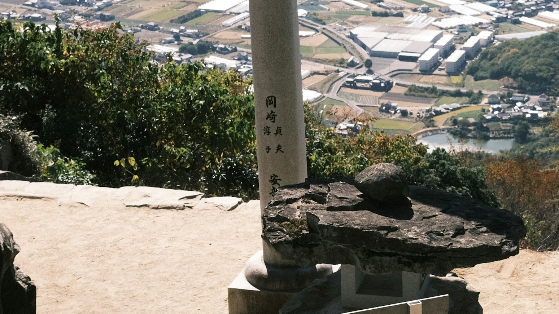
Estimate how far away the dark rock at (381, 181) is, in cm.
638.3
